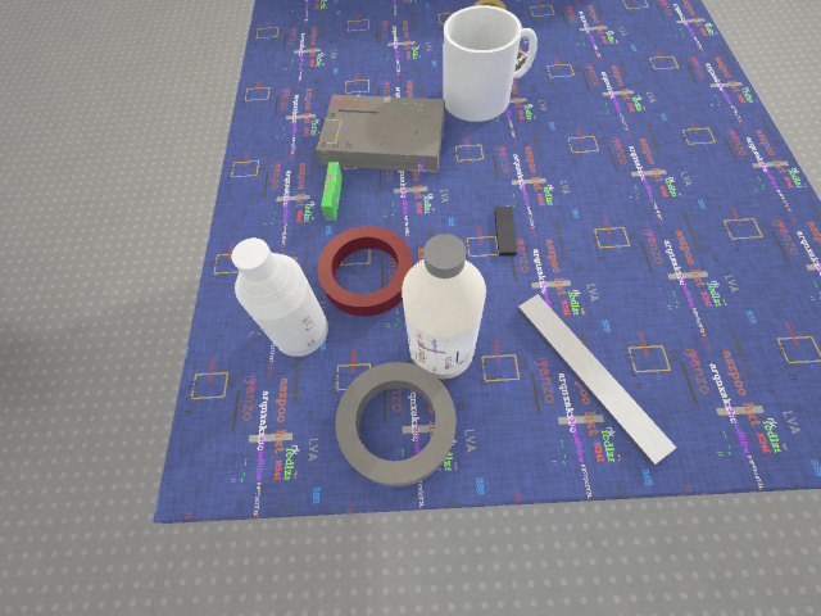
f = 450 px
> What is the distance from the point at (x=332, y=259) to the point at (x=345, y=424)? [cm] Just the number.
18.8
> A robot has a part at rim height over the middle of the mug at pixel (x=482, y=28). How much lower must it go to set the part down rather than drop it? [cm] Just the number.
9.5
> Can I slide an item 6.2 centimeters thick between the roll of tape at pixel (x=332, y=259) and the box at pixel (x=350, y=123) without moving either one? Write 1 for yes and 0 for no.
1
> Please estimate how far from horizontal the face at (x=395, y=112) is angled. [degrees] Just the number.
0
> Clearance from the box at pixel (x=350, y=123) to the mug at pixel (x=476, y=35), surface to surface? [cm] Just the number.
1.0
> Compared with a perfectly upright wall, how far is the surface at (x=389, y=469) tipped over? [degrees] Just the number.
90
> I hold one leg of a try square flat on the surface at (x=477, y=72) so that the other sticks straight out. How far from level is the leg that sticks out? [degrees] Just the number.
0
